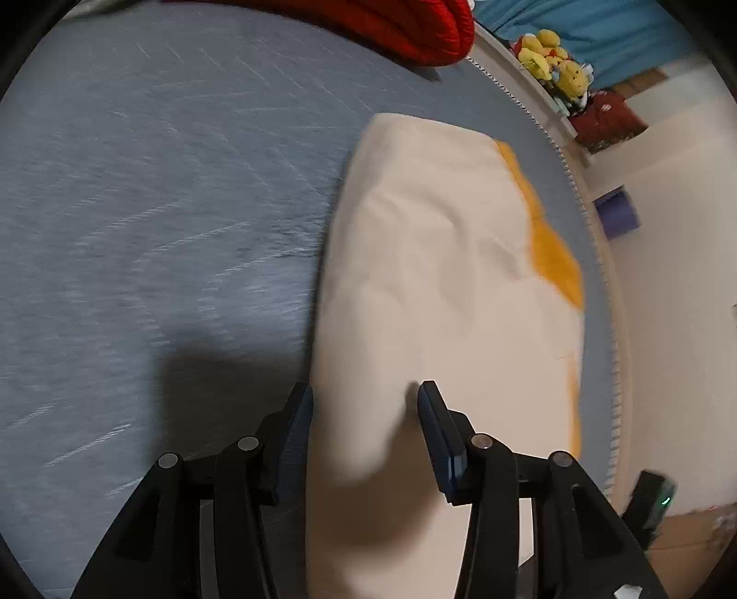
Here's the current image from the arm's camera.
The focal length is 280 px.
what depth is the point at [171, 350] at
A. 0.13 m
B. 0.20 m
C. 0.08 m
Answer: A
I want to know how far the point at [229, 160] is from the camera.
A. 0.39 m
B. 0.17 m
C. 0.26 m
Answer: B
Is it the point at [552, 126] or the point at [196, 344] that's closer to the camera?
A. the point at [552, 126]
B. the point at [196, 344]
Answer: B
